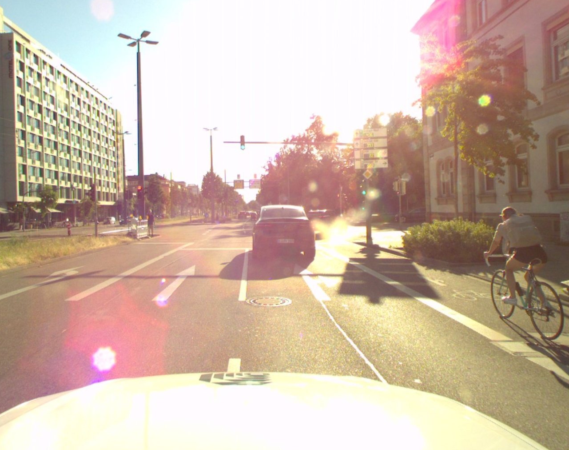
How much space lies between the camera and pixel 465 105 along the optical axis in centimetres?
1226

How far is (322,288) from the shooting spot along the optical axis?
28.4ft

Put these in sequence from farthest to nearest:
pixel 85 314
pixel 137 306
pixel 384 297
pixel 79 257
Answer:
1. pixel 79 257
2. pixel 384 297
3. pixel 137 306
4. pixel 85 314

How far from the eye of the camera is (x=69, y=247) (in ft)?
51.8

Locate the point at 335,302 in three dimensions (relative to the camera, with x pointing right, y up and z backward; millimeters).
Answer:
(784, -1265, -7432)

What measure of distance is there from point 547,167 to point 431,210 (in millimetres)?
9920

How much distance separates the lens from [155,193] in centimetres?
6985

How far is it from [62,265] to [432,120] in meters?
21.5

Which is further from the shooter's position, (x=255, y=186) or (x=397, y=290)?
(x=255, y=186)

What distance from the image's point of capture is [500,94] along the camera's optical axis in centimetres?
1256

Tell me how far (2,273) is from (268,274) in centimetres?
659

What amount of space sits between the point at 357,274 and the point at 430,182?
695 inches

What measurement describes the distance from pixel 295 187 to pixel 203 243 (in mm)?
47075

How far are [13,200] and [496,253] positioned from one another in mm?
72896

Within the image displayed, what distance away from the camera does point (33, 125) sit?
6999cm

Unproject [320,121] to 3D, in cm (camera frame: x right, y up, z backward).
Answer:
(565, 1807, -7661)

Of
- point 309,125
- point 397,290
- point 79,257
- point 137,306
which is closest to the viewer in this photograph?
point 137,306

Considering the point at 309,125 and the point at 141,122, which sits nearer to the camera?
the point at 141,122

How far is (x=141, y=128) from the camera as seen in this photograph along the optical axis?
25.5 metres

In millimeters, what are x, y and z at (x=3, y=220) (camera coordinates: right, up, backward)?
(-45130, 657, -63482)

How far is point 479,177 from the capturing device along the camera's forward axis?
21474 mm

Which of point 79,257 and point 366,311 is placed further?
point 79,257

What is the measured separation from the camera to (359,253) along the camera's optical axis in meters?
15.6
